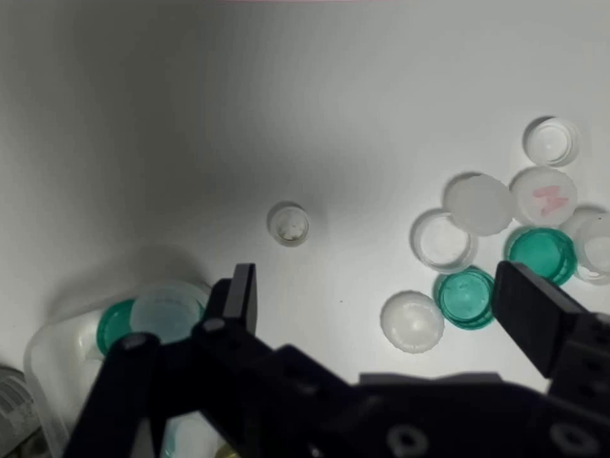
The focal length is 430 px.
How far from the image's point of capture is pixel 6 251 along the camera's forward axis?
0.296m

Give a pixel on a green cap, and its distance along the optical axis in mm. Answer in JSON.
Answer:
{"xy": [466, 297], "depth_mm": 297}

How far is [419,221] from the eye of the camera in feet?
0.973

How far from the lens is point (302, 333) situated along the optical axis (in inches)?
11.81

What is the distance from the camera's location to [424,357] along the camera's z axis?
301 mm

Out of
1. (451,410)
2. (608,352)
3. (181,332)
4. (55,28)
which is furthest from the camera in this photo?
(55,28)

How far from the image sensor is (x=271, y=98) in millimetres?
293

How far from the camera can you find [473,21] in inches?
11.45

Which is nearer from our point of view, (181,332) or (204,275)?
(181,332)

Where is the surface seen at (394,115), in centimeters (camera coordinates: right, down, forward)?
(6.0, -7.6, 29.3)

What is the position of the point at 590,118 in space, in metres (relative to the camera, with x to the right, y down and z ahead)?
(0.188, -0.073, 0.293)

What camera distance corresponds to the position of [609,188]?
0.967 ft

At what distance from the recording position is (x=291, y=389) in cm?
8.5

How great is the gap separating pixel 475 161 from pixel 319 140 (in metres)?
0.105

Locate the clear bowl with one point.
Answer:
[42,362]

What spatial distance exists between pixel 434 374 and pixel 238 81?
0.788 ft

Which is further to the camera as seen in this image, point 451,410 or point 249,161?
point 249,161

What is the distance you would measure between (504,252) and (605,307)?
0.077 meters

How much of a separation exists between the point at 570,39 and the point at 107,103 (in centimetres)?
31.1
